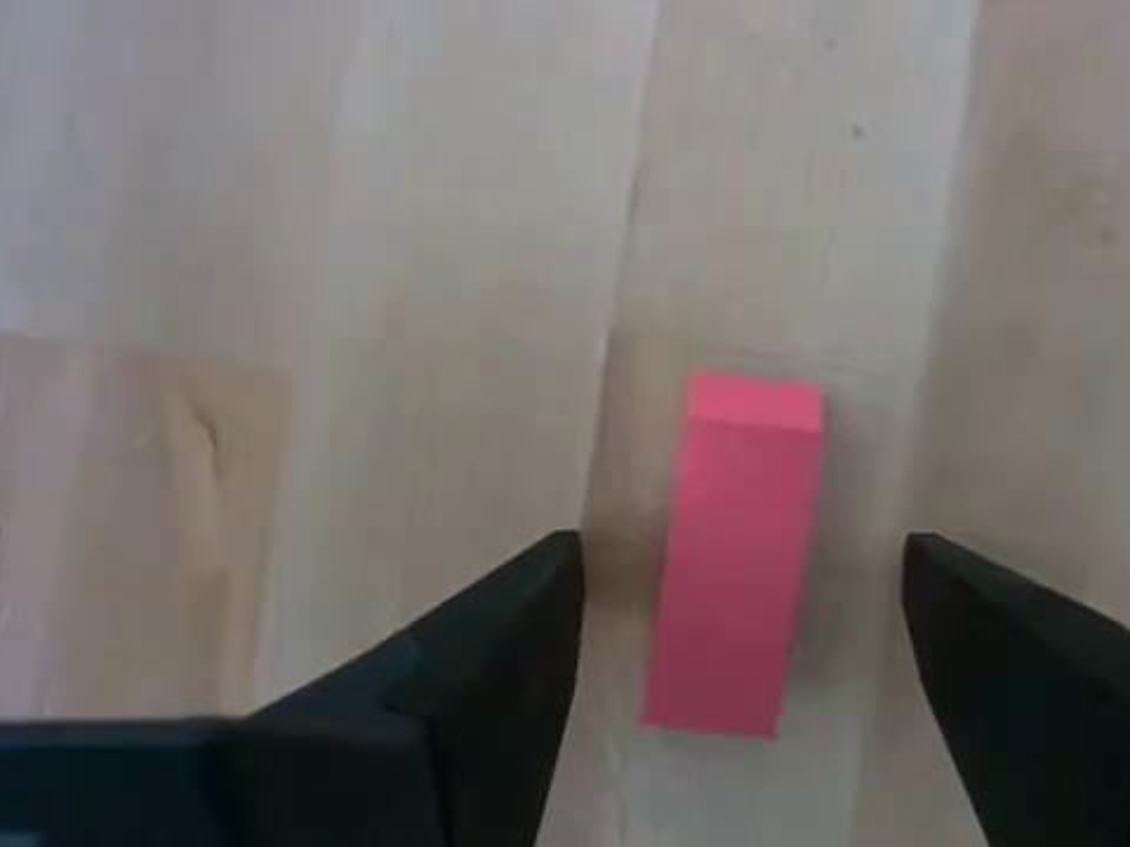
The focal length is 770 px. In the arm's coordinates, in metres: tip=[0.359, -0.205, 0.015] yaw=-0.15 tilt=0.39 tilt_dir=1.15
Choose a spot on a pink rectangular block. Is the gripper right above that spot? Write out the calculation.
Pink rectangular block: pixel (733, 561)
Going straight down, the gripper lands at: (745, 564)
Error right in the image ≈ -0.002 m
Error up in the image ≈ 0.002 m
Image right, in the arm's axes = (cos(yaw), sin(yaw)) = (cos(-0.15), sin(-0.15)) = (0.989, -0.149)
Image up, in the arm's axes = (-sin(yaw), cos(yaw)) = (0.149, 0.989)
Move = error right * image right + error up * image up = -0.002 * (0.989, -0.149) + 0.002 * (0.149, 0.989) = (-0.002, 0.002) m
New position = tip + move = (0.359, -0.205) + (-0.002, 0.002) = (0.357, -0.203) m
Distance to move = sqrt((-0.002)^2 + 0.002^2) = 0.003 m
Lined up (within 0.02 m)? 0.003 < 0.02, so yes
